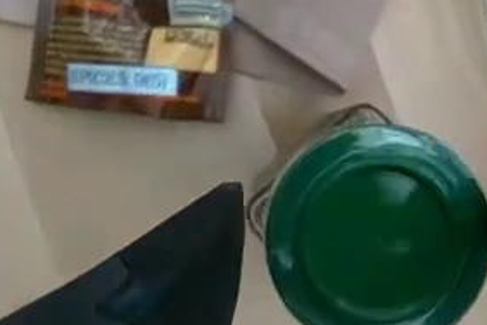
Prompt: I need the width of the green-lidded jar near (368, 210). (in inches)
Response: 1.8 inches

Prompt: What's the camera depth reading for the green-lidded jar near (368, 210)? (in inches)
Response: 4.2 inches

